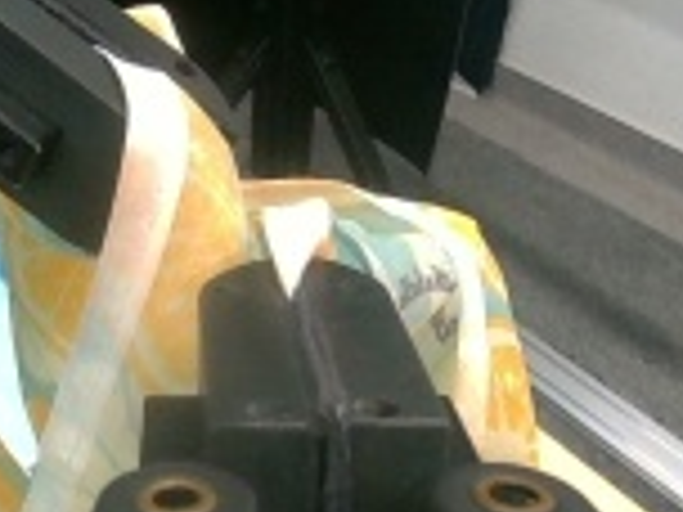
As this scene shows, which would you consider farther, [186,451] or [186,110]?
[186,110]

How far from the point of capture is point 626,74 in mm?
1831

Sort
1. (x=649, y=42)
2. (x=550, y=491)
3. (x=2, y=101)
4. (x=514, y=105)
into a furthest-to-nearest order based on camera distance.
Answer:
(x=514, y=105) > (x=649, y=42) > (x=2, y=101) > (x=550, y=491)

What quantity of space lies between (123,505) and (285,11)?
5.040 feet

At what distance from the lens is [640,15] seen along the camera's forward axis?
1.771 metres

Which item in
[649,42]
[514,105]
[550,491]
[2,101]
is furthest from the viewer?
[514,105]

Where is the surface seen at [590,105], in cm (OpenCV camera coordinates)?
(45.2, -27.8, 191.0)

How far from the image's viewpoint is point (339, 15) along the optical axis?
1.596 m

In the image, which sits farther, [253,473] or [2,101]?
[2,101]

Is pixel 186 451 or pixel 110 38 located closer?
pixel 186 451

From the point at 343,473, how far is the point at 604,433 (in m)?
1.364

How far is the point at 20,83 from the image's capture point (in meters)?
0.120

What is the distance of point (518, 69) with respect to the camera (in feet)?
6.562

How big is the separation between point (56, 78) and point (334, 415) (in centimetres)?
6.2

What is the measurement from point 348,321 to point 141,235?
3.2 centimetres

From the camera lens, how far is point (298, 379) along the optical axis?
8.5 cm

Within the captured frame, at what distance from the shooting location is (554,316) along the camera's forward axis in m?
1.572

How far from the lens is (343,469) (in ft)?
0.256

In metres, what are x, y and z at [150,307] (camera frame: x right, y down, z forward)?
(-0.022, 0.006, 0.108)

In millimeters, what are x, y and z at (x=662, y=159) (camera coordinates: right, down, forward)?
(556, -169, 1831)

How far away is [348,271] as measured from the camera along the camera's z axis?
113 mm
